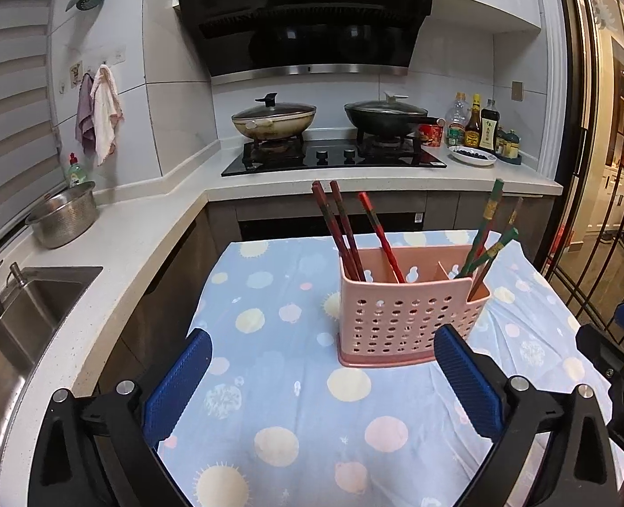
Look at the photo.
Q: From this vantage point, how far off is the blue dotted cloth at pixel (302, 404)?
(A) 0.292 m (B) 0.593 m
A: (A)
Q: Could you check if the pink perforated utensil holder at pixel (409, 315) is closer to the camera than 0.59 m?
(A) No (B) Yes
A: (B)
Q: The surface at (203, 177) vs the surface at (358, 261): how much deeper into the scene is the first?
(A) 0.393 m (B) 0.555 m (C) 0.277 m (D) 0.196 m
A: (B)
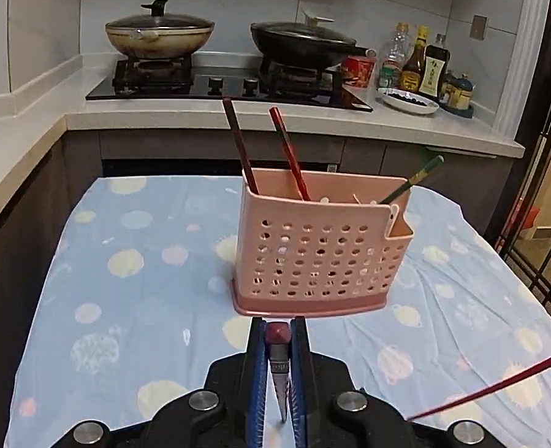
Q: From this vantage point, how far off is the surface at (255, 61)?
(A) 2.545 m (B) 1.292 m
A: (B)
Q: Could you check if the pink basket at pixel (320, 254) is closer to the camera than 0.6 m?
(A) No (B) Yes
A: (B)
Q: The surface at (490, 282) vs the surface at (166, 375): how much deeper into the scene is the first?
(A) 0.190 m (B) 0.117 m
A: (A)
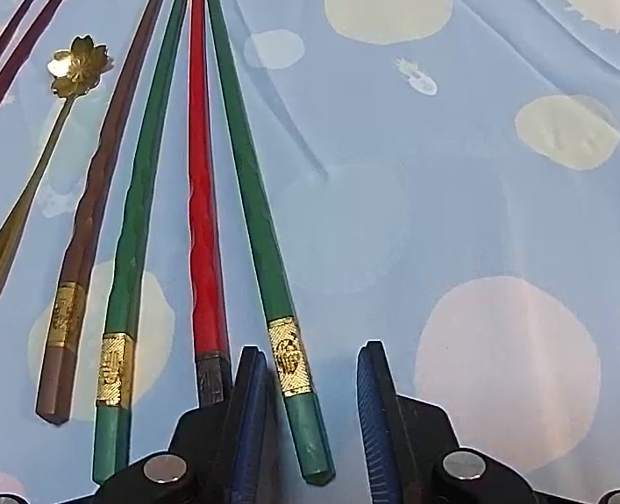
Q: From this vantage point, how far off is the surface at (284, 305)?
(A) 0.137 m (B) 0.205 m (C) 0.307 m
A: (A)
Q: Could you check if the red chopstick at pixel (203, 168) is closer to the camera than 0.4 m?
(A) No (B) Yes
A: (B)
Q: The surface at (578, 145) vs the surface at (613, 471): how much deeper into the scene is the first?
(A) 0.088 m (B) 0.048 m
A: (B)
